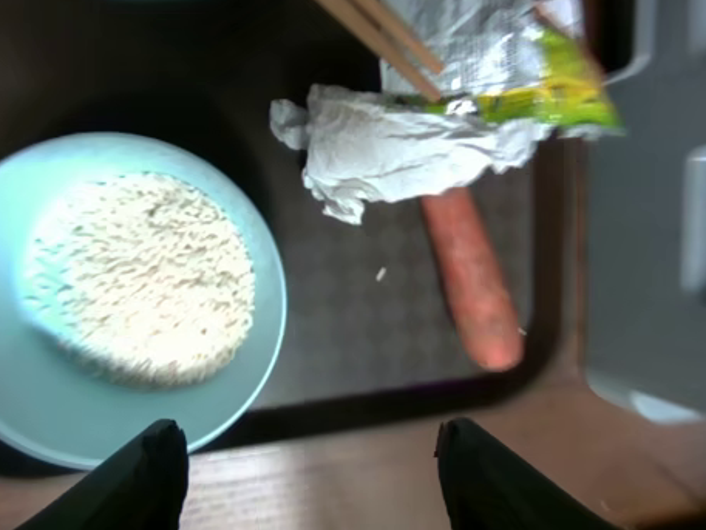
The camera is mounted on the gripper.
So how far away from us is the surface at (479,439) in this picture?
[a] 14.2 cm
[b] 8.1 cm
[b]
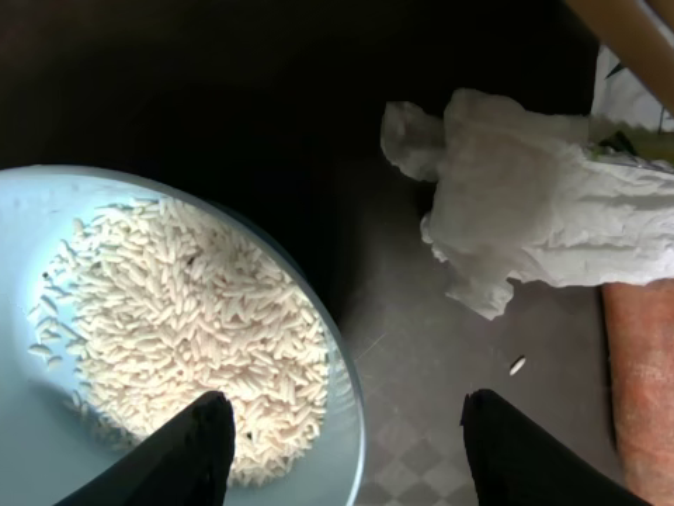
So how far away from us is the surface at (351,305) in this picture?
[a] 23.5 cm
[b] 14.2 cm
[b]
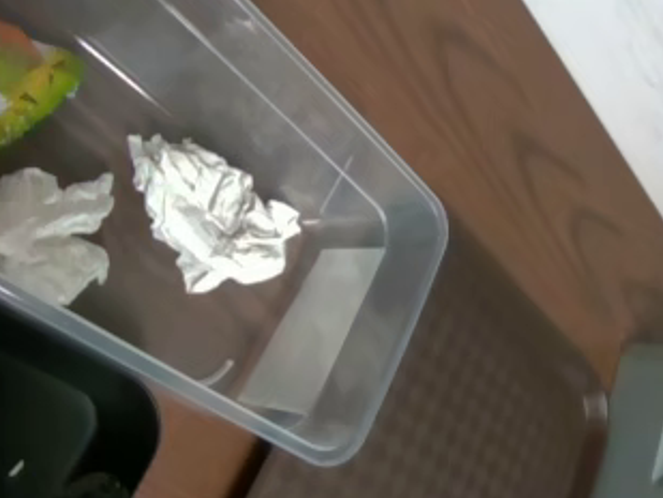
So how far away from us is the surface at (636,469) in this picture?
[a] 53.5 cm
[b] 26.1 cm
[a]
